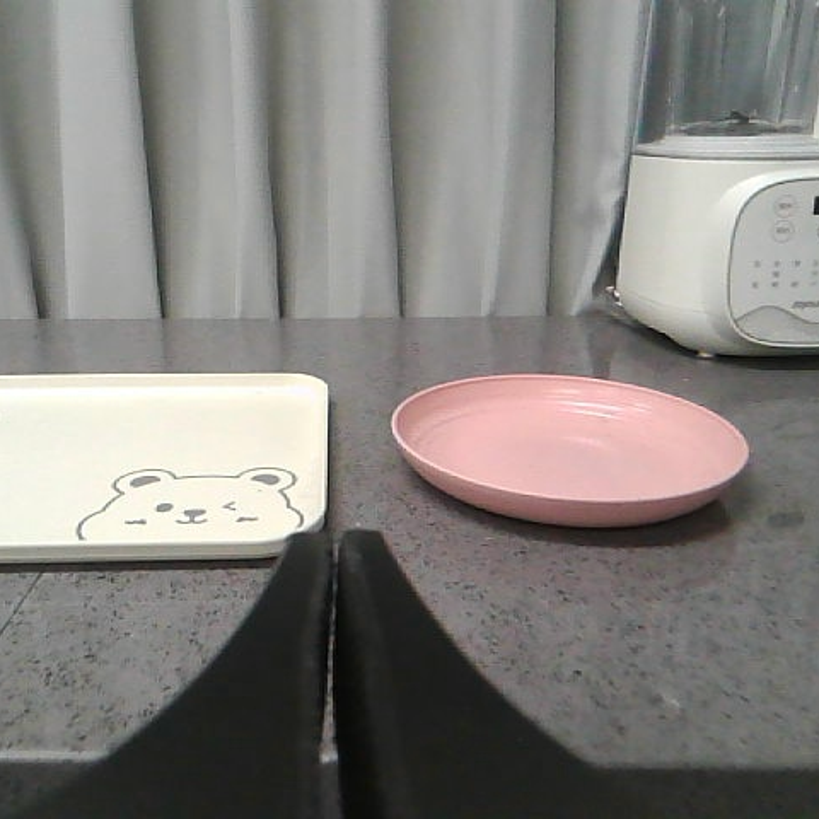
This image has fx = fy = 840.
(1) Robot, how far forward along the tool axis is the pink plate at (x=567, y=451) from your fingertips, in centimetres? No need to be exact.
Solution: Estimated 36cm.
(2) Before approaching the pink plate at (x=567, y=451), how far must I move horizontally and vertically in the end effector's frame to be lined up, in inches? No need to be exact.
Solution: The gripper should go 6in to the right and 6in down.
